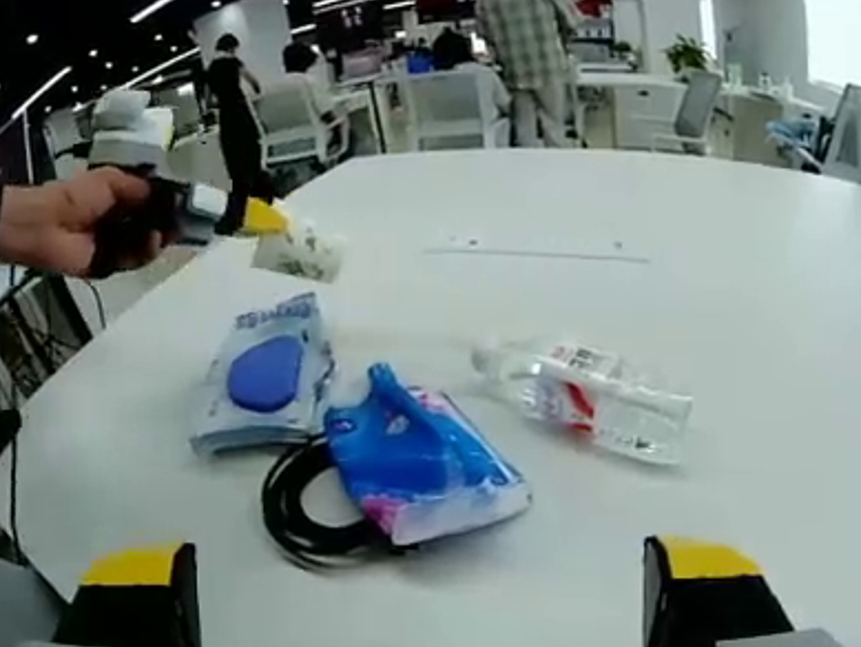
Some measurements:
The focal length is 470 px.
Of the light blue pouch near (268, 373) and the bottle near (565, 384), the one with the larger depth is the light blue pouch.
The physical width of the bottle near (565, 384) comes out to 5.8 cm.
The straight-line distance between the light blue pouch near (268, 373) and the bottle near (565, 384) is 26.2 cm.
